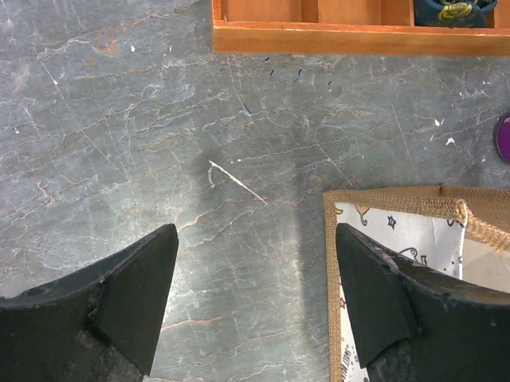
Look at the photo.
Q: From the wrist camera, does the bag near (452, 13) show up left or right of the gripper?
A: Going by the photo, right.
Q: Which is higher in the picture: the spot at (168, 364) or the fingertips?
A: In the picture, the fingertips appear higher than the spot at (168, 364).
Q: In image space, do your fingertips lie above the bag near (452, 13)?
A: No.
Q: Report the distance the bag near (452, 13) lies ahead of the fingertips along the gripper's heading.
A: 19.0cm forward.
